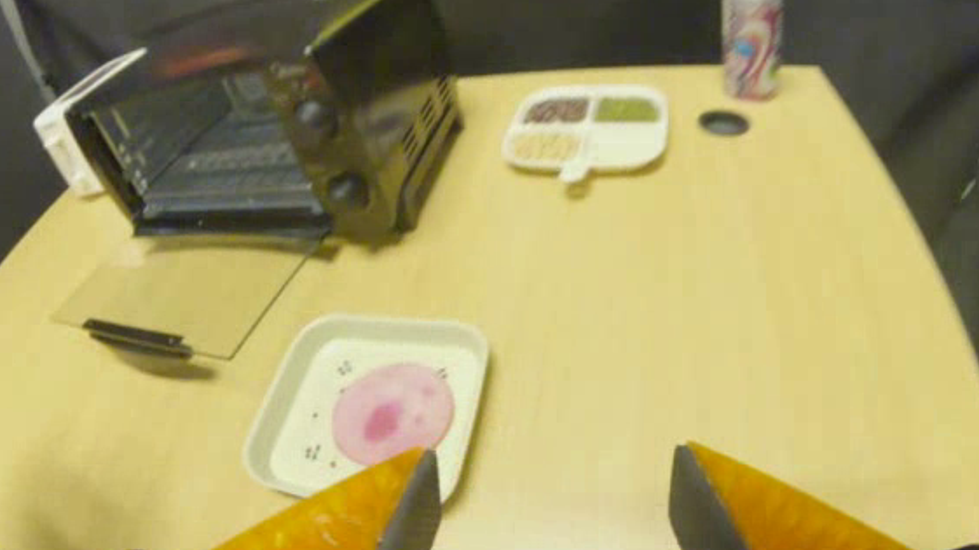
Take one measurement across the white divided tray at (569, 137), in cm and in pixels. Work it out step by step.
Actual size ≈ 16.3 cm
Edge pixels: (505, 134), (667, 134)
Apparent size = 667 - 505 = 162 px
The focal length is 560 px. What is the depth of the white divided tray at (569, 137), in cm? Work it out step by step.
Distance = focal length × actual size / apparent size = 560 × 16.3 / 162 = 56.3 cm
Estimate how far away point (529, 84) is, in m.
0.695
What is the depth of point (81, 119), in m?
0.413
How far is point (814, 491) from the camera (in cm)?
25.1
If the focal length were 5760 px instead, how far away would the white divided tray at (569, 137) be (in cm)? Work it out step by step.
Distance = focal length × actual size / apparent size = 5760 × 16.3 / 162 = 579.6 cm
